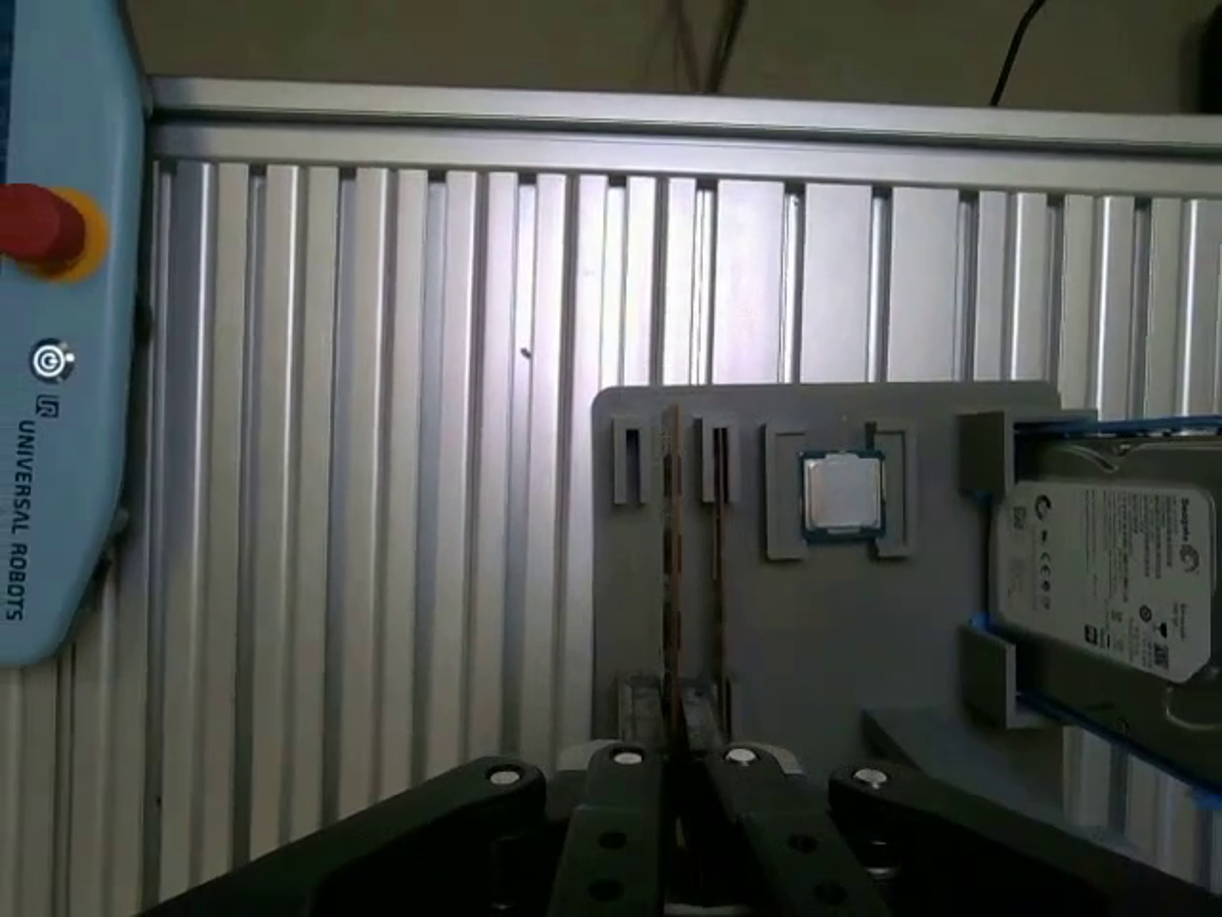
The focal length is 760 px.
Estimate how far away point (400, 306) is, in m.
0.332
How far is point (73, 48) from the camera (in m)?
0.290
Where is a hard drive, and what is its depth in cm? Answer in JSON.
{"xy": [1108, 575], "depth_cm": 24.8}
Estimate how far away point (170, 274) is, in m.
0.330
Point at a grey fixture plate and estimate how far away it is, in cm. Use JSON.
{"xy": [821, 652], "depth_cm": 32.7}
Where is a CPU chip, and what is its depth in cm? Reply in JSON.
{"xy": [841, 493], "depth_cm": 31.5}
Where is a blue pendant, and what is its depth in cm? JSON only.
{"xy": [58, 383], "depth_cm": 29.4}
